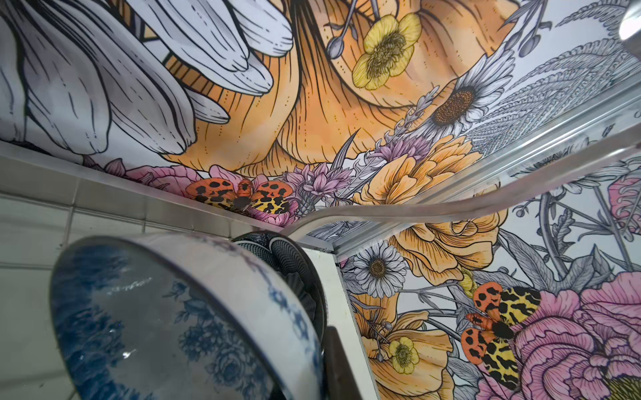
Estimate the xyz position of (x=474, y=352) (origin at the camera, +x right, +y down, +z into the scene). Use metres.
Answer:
(0.283, 0.233, 0.395)

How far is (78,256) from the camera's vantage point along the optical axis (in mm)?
76

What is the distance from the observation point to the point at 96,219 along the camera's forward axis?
0.478ft

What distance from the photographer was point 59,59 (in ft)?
0.470

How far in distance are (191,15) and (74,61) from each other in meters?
0.081

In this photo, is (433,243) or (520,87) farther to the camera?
(433,243)

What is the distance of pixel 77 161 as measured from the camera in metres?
0.203

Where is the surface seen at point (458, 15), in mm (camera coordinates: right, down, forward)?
(125, -159, 194)

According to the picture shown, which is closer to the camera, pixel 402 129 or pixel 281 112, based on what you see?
pixel 281 112

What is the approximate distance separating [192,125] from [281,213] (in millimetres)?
202

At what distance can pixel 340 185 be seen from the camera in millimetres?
363

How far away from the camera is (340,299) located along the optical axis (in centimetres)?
43.2

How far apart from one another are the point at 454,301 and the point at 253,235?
428 millimetres

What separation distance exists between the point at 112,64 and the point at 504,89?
0.409 meters

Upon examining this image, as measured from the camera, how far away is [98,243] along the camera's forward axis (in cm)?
7.2

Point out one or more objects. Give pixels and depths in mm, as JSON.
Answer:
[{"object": "blue floral bowl", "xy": [174, 329], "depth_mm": 118}, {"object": "dark ribbed bowl", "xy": [288, 263], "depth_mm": 184}]

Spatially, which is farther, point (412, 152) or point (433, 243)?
point (433, 243)

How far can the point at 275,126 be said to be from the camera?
0.232m
